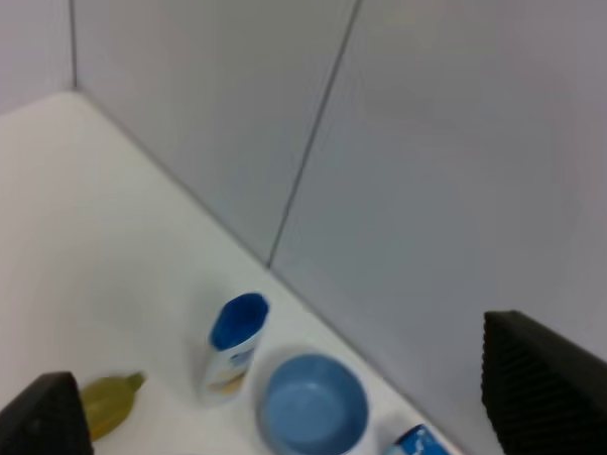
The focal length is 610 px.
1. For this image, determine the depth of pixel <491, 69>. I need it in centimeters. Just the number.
42.9
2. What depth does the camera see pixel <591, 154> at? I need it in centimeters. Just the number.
40.8
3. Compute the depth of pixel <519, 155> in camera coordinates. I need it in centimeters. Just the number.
44.3
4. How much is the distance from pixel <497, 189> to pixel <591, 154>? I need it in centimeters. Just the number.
7.6
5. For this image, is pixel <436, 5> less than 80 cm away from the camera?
Yes.
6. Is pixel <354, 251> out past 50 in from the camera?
No.
